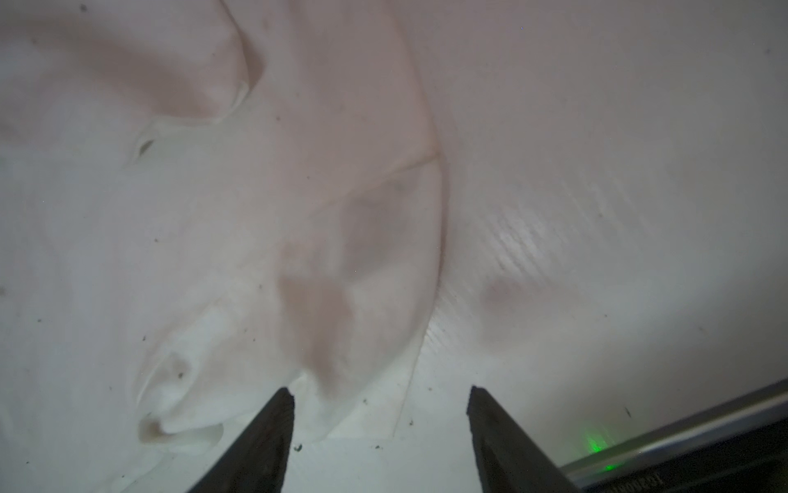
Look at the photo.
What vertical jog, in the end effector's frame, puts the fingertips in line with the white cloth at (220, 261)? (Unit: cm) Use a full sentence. The gripper's vertical error to the white cloth at (220, 261), expressed in its own frame, is 2.0 centimetres up.
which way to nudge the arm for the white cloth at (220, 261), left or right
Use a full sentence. To bring the tool in line with the white cloth at (220, 261), nudge it left.
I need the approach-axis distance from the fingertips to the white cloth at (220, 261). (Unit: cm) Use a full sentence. The white cloth at (220, 261) lies ahead of the gripper tips, along the gripper axis, by 5.6 centimetres.
